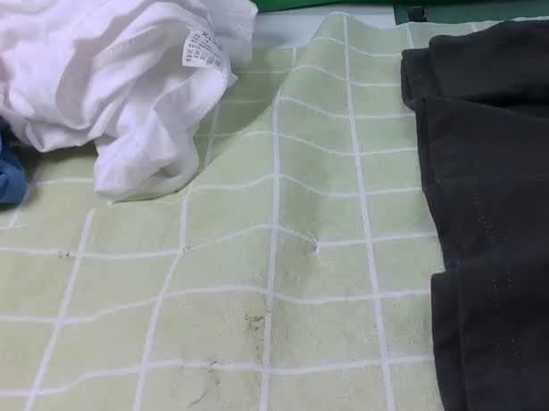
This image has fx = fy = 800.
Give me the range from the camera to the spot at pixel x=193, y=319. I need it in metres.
Looks like 0.340 m.

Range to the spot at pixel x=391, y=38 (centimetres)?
Looks like 56.0 cm.

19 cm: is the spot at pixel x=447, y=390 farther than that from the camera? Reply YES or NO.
YES

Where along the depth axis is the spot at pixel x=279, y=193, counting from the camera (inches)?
It's about 15.4 in away.

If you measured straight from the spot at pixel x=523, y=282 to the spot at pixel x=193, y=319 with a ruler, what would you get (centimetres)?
Roughly 13.8 cm in a straight line.

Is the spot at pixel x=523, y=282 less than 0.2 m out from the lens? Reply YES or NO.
NO

